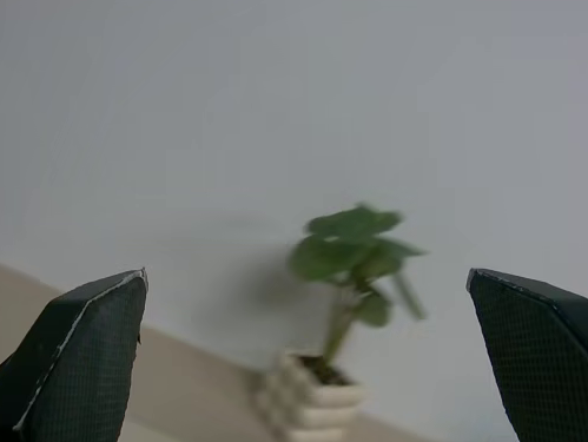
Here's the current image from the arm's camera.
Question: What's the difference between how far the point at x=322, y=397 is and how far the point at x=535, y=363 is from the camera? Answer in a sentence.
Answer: Measured from the camera, the point at x=322, y=397 sits behind the point at x=535, y=363 by 422 millimeters.

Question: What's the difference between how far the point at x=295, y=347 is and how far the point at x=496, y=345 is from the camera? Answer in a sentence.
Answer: Measured from the camera, the point at x=295, y=347 sits behind the point at x=496, y=345 by 533 millimeters.

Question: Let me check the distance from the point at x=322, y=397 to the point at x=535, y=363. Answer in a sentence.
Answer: The estimated distance from the point at x=535, y=363 to the point at x=322, y=397 is 455 millimeters.

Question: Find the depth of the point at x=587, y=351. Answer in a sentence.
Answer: The picture puts the point at x=587, y=351 at a depth of 68 millimeters.

